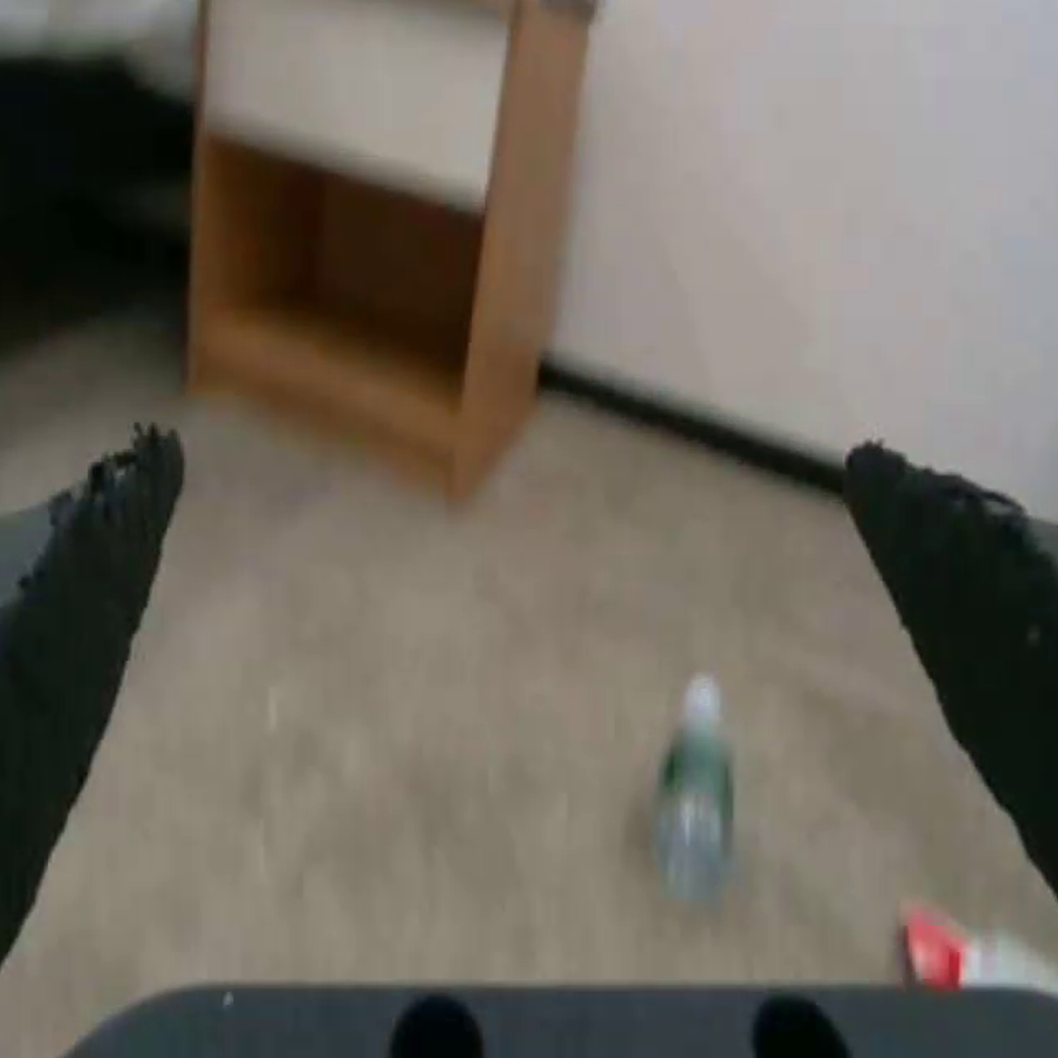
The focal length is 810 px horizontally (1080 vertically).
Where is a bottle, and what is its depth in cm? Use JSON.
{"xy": [694, 793], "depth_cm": 60.0}
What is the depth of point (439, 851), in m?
0.587
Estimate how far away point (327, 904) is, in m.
0.538
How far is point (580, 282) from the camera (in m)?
1.240
